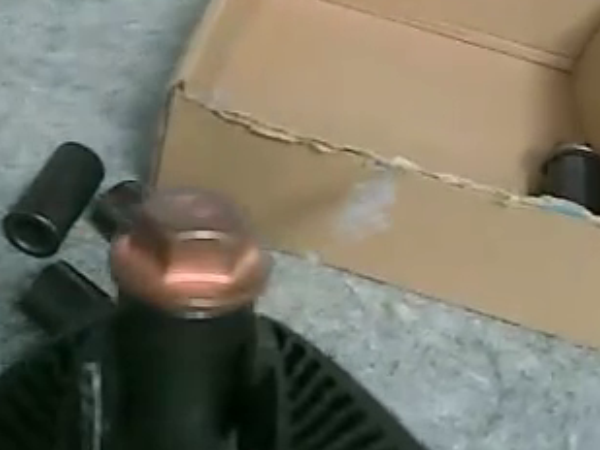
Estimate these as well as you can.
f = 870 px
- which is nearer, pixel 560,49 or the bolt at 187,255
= bolt at 187,255
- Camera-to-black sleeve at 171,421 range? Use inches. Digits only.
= 4.5
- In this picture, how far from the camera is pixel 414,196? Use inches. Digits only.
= 9.7
